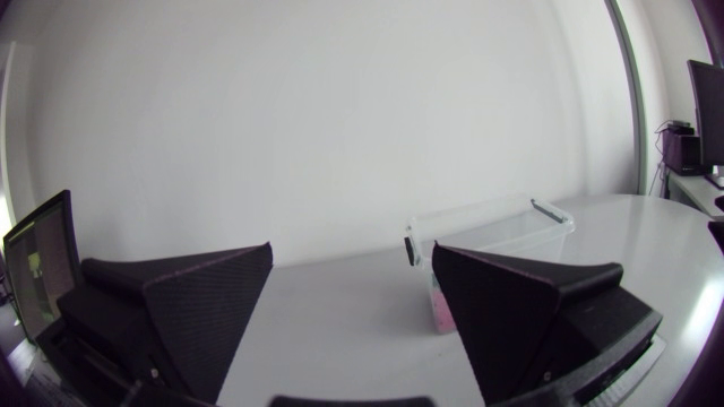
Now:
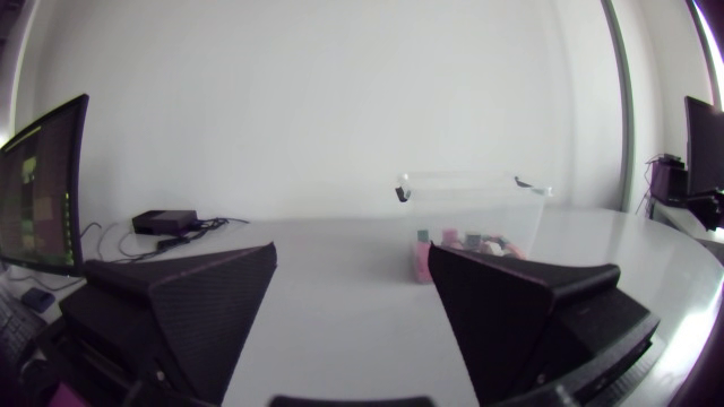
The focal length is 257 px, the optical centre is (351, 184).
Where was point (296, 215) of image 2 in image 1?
[307, 255]
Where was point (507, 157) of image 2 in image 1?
[517, 160]
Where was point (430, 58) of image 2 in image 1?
[422, 67]
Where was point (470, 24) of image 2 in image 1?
[459, 20]
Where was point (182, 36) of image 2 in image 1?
[155, 85]
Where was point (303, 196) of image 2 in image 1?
[310, 236]
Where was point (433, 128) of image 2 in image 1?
[436, 144]
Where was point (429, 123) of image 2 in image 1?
[431, 140]
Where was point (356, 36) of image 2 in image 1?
[338, 56]
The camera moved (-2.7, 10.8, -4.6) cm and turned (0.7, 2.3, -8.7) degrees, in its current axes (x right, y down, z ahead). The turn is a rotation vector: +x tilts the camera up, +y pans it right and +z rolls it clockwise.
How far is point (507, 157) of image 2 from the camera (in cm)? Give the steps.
Match in image 1: (517, 160)
Lens distortion: too large to triangulate
Depth by eye ≈ 79.0 cm
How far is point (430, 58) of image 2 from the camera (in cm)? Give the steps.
Match in image 1: (422, 67)
Lens distortion: too large to triangulate
Depth by eye ≈ 72.5 cm
